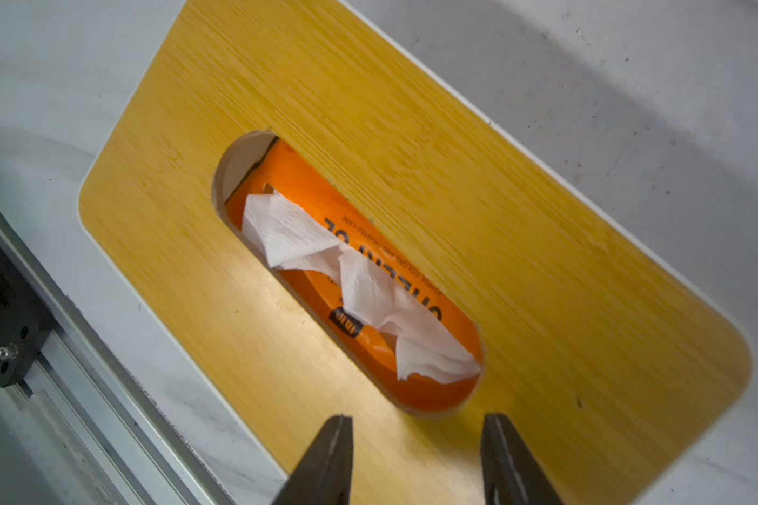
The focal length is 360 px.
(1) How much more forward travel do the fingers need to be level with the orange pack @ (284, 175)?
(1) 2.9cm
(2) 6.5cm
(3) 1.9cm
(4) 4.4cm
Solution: (2)
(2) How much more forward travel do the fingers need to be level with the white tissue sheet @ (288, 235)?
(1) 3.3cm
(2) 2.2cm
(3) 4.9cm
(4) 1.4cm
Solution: (3)
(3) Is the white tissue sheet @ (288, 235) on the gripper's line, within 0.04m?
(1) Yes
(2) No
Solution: (2)
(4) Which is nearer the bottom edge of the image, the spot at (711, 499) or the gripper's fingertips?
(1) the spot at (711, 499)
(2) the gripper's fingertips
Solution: (1)
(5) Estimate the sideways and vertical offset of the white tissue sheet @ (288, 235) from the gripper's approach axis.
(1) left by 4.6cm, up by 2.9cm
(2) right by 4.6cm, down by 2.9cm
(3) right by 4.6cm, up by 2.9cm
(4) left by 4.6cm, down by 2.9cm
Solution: (1)
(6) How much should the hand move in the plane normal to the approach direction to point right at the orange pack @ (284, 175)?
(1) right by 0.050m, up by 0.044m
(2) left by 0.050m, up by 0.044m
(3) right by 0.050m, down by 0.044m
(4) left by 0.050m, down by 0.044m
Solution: (2)
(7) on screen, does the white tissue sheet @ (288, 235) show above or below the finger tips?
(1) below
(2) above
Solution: (2)
